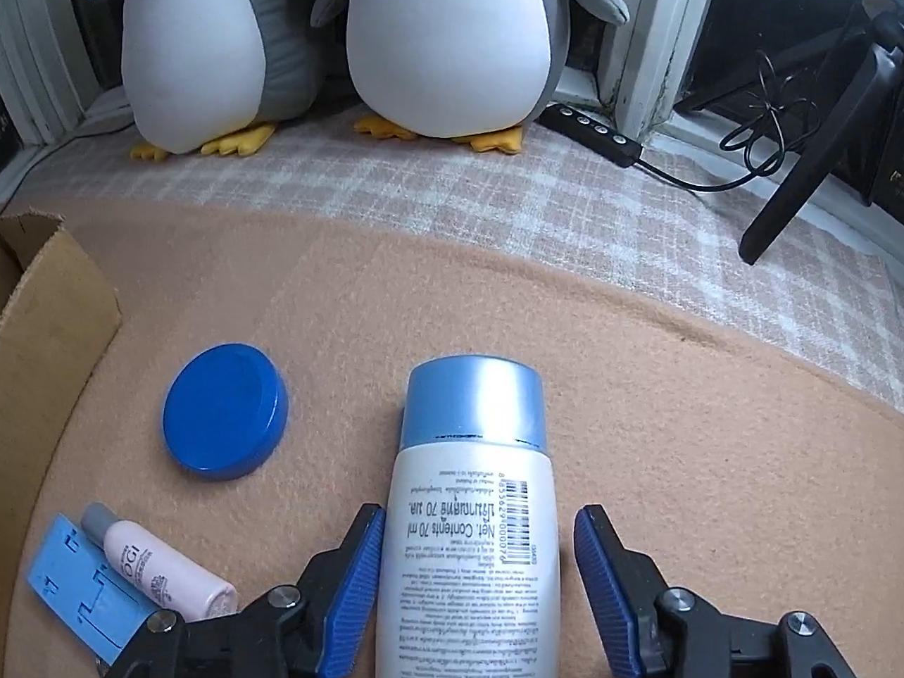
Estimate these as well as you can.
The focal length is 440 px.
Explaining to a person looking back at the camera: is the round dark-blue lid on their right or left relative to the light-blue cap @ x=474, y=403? right
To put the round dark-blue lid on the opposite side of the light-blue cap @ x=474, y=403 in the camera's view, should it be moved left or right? right
